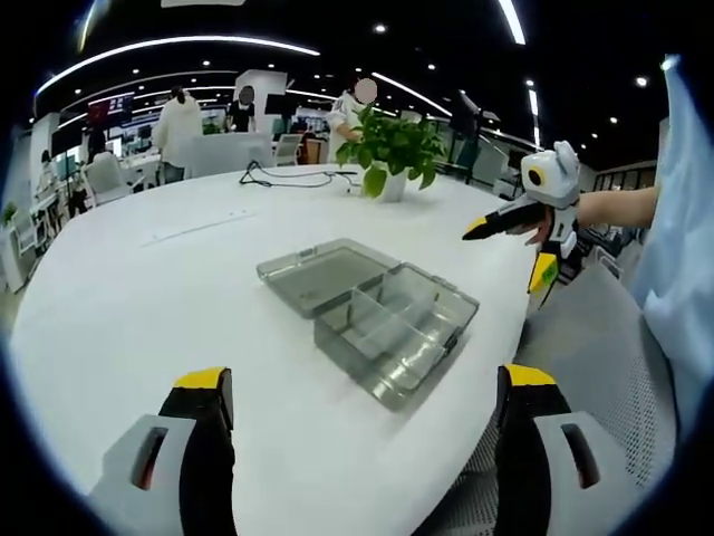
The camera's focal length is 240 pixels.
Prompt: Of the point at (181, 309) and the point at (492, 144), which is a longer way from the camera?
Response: the point at (492, 144)

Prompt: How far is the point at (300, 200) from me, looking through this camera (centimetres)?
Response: 62.8 cm

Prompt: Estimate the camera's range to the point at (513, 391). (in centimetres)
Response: 7.0 cm

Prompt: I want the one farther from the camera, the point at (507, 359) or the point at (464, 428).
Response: the point at (507, 359)

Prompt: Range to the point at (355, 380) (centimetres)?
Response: 20.1 cm

